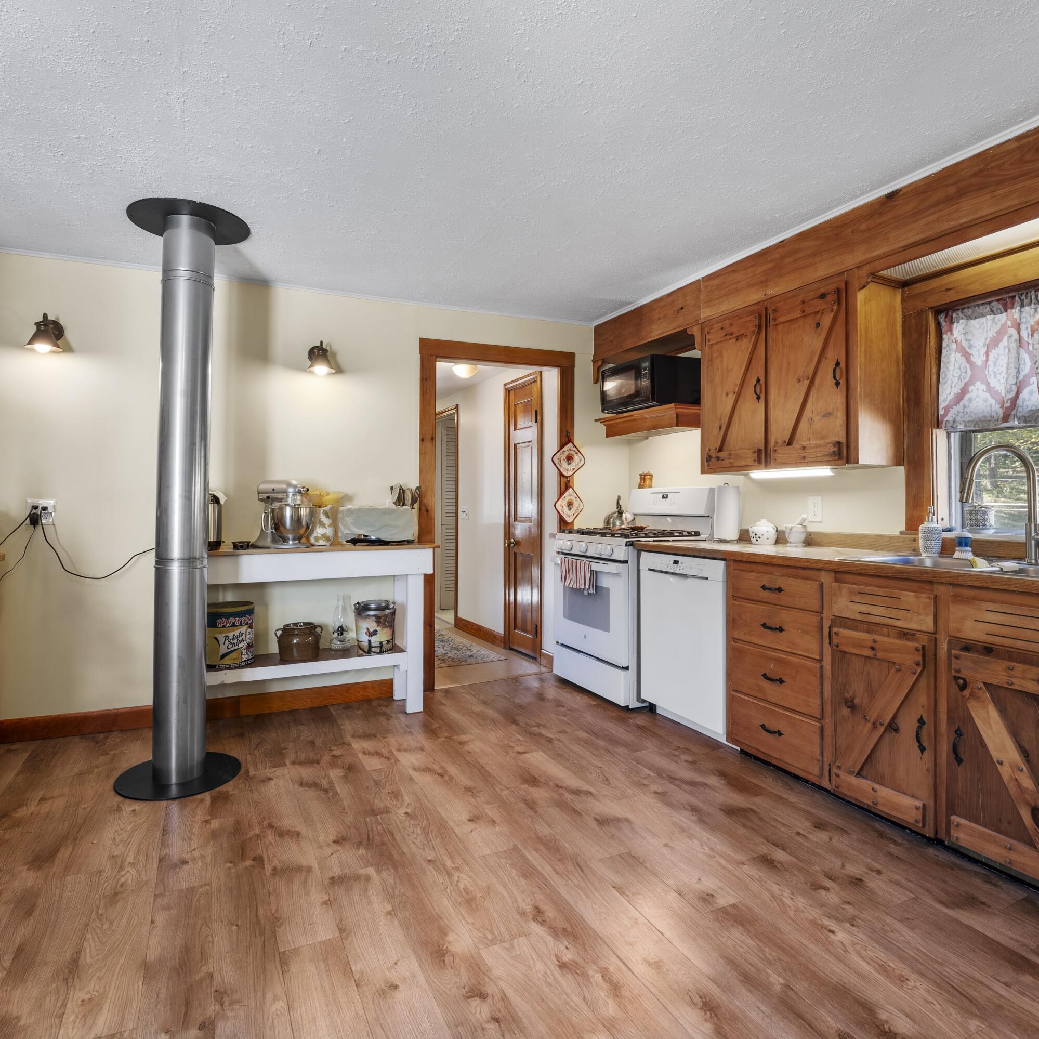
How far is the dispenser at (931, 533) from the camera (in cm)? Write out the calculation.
Endpoints: (930, 504), (930, 556)
Actual size ~ 20.8 cm
Size in the image = 556 - 504 = 52 px
Focal length ~ 610 px
Depth = focal length * actual size / size in the image = 610 * 20.8 / 52 = 244.0 cm
